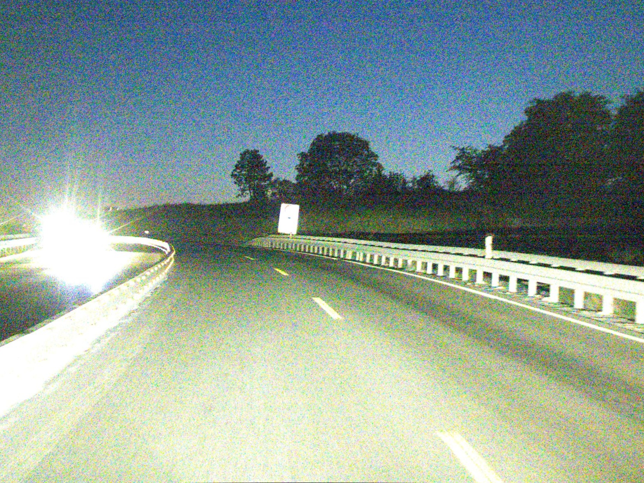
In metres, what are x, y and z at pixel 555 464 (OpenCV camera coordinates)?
(1.50, 1.42, 8.90)

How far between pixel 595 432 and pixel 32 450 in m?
4.16

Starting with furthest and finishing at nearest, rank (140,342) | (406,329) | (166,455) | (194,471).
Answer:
1. (406,329)
2. (140,342)
3. (166,455)
4. (194,471)

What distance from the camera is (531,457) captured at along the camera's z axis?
362 inches

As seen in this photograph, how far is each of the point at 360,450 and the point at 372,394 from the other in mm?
3057

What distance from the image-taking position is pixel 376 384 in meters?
13.2

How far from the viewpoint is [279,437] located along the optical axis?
9879mm

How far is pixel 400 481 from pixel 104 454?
2.10 meters

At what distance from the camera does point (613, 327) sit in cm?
2069

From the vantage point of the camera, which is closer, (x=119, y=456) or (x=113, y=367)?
(x=119, y=456)

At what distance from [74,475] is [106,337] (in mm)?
8948

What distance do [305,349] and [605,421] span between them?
607 cm

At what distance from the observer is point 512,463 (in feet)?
29.3

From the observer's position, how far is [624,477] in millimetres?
8483

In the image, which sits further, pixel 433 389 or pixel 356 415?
pixel 433 389

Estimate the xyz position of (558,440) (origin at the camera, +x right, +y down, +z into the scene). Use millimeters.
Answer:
(1671, 1403, 9794)

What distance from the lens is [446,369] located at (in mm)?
14846

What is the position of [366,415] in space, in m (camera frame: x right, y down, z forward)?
(0.36, 1.37, 10.94)

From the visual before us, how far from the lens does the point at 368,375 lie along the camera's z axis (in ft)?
45.7

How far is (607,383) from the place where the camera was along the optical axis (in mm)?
13452

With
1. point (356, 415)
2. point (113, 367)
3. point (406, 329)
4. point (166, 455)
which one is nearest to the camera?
point (166, 455)

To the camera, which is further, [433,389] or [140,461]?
[433,389]

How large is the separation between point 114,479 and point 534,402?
497 cm
